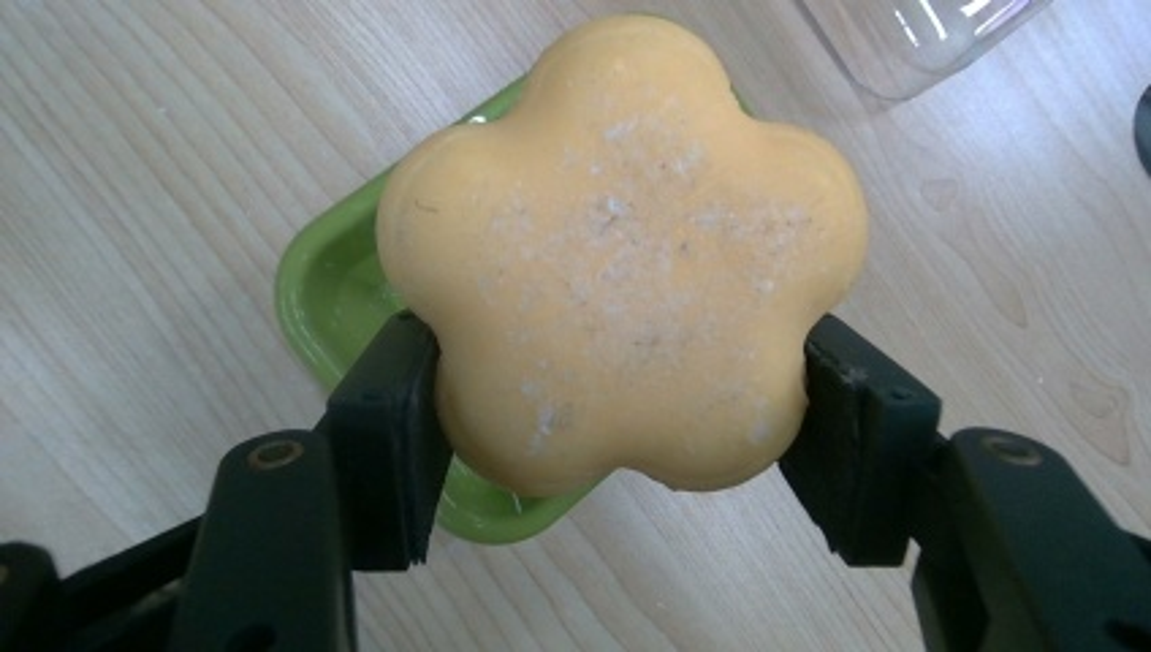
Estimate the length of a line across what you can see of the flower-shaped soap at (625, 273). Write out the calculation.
Real size ≈ 5.9 cm
Edges: (507, 115), (769, 465)
Apparent size = √((769 - 507)² + (465 - 115)²) = 437 px
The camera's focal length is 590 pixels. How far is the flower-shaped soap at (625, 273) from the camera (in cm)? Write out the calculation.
Distance = focal length · real size / apparent size = 590 · 5.9 / 437 = 8.0 cm
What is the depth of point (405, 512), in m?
0.072
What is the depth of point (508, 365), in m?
0.076
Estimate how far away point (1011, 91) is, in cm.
21.1
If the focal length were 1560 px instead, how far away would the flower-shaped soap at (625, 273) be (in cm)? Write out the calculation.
Distance = focal length · real size / apparent size = 1560 · 5.9 / 437 = 21.1 cm
